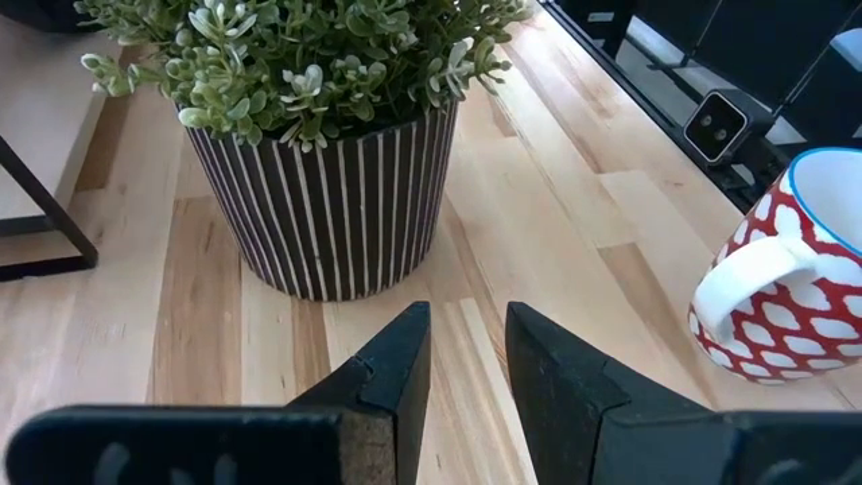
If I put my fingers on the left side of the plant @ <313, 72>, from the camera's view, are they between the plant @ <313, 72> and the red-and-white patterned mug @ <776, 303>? no
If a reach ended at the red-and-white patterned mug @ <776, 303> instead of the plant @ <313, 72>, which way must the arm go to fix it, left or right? left
